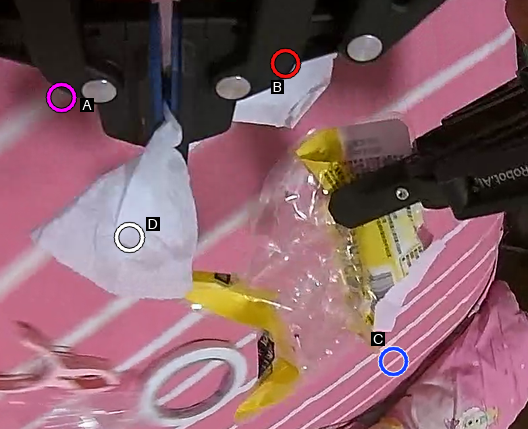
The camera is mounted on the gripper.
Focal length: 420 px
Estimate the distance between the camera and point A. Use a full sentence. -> The distance from the camera to point A is 7.6 inches.
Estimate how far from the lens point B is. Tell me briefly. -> Measured from the camera, point B is 3.1 inches away.
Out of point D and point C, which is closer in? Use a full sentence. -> Point D and point C differ in depth, and the closer of them is point D.
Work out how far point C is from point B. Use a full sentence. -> Between point C and point B, the distance is 22.9 inches.
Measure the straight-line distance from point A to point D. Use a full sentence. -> The actual distance between point A and point D is close to 5.2 inches.
